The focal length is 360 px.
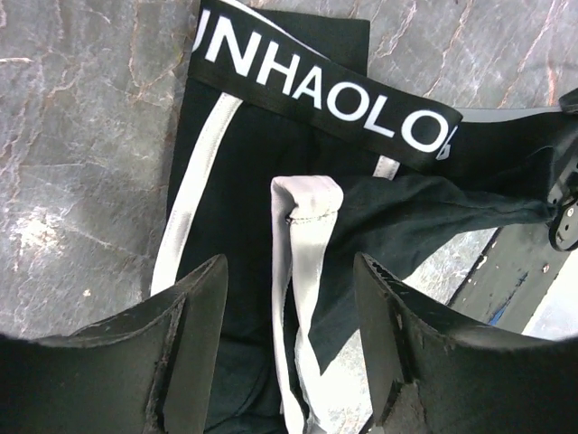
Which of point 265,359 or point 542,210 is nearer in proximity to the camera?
point 542,210

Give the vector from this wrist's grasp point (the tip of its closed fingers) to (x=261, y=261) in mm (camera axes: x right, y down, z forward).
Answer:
(-14, 2, 23)

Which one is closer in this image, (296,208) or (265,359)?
(296,208)

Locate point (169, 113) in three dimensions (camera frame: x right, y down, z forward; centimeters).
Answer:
(-5.3, -4.5, 15.0)

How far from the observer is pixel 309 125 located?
0.540 ft

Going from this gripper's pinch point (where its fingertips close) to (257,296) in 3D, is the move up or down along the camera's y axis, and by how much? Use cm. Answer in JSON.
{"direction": "down", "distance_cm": 2.0}

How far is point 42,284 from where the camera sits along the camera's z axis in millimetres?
143

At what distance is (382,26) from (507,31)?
0.110 m

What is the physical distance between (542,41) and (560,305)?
0.263 meters

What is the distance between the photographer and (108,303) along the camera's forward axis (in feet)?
0.513

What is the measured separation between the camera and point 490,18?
0.227 metres

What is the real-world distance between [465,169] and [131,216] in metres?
0.160

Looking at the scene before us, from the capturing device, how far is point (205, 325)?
0.362 ft

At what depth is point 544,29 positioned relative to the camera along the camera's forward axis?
255 mm

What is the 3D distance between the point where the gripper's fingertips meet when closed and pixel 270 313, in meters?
0.038

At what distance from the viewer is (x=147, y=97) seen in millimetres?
145

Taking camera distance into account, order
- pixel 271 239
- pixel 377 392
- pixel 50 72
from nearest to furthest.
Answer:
pixel 377 392, pixel 50 72, pixel 271 239

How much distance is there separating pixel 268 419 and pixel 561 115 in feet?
0.685

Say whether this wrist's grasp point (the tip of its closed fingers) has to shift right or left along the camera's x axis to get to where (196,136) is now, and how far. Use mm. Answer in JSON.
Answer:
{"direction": "left", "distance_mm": 39}

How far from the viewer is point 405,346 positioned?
78mm

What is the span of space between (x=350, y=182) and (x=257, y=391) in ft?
0.407

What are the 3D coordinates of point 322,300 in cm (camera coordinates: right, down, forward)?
(1.3, 3.7, 15.9)

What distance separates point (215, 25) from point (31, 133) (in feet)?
0.262

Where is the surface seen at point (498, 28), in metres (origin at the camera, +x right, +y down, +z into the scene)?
(0.137, -0.127, 0.233)

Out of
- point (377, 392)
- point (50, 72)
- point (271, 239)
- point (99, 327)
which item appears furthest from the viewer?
point (271, 239)

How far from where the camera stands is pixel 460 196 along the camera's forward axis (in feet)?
0.484
